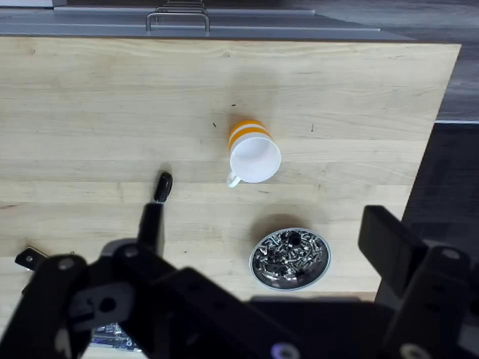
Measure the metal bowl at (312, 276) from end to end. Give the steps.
True span ≈ 14.7 cm
Edge pixels: (249, 259), (329, 259)
Span in pixels = 329 − 249 = 80 px
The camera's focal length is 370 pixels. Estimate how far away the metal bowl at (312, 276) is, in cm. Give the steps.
Depth = focal length × true span ÷ span in pixels = 370 × 14.7 ÷ 80 = 68.0 cm
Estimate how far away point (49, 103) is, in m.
0.569
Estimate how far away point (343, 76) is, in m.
0.550
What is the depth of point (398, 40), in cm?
53.1
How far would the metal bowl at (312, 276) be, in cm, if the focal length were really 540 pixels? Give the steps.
Depth = focal length × true span ÷ span in pixels = 540 × 14.7 ÷ 80 = 99.2 cm
